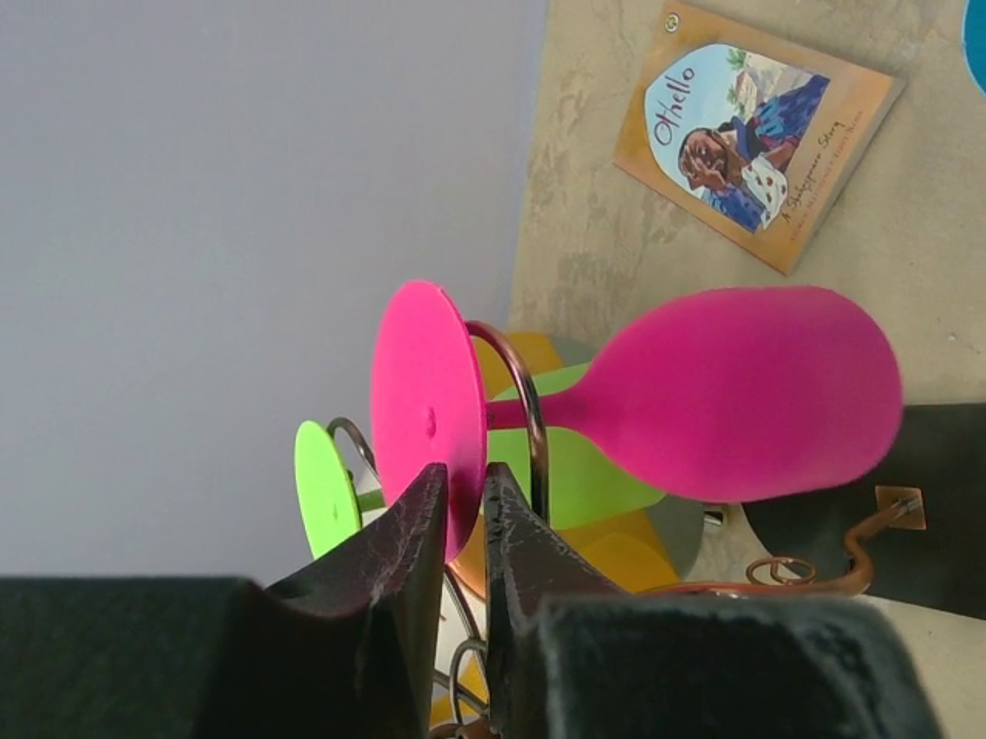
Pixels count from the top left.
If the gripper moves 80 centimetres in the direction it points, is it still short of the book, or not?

no

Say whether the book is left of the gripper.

no

